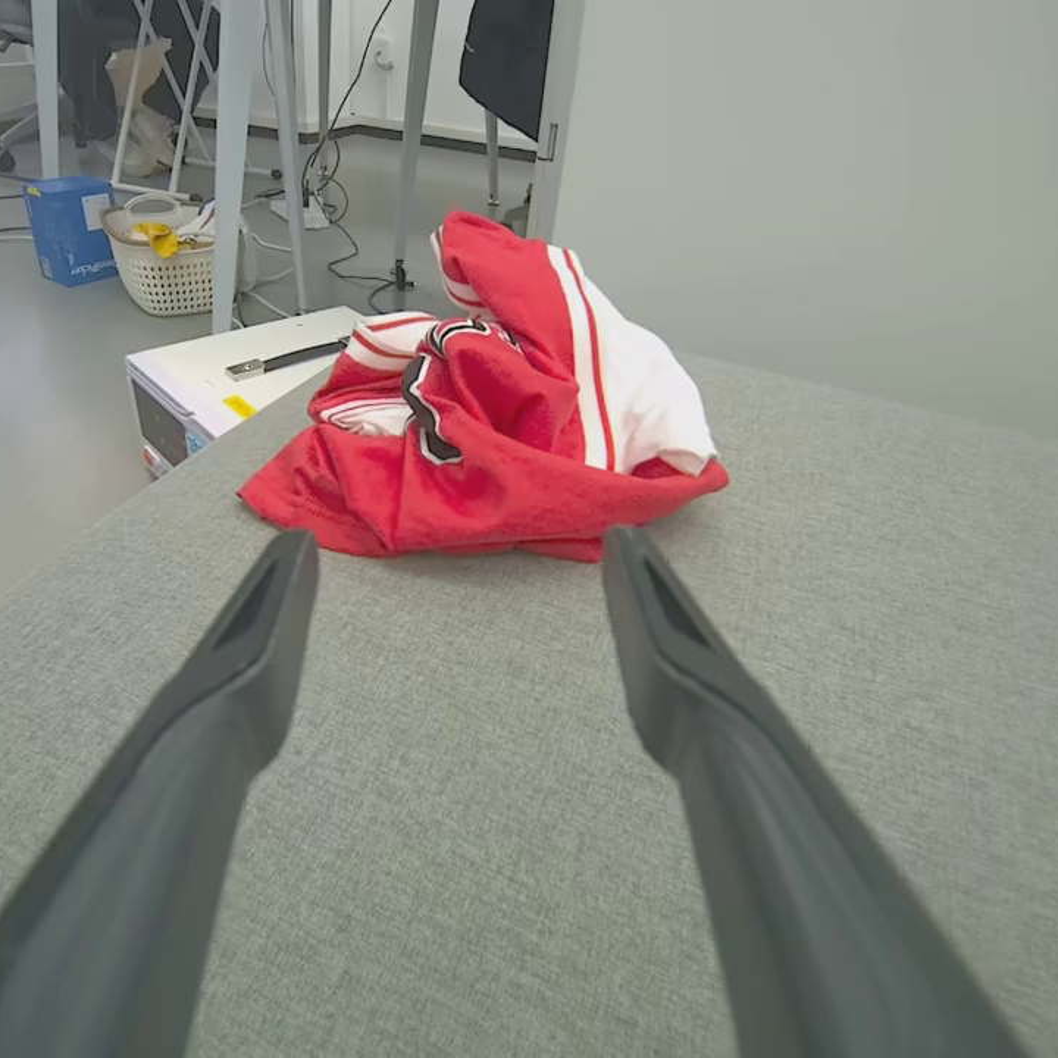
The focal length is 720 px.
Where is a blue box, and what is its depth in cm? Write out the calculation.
Pixel: (69, 200)
Endpoints: (64, 177), (81, 284)
Apparent size = √((81 - 64)² + (284 - 177)²) = 108 px
Real size ≈ 18.8 cm
Distance from the camera = focal length × real size / apparent size = 720 × 18.8 / 108 = 125.3 cm
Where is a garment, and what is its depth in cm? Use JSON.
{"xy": [507, 435], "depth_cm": 25.9}
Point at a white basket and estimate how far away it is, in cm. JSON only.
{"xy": [168, 281], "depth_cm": 120.6}
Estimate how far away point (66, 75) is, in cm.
179.5
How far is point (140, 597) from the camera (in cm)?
26.4
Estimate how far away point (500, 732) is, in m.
0.221
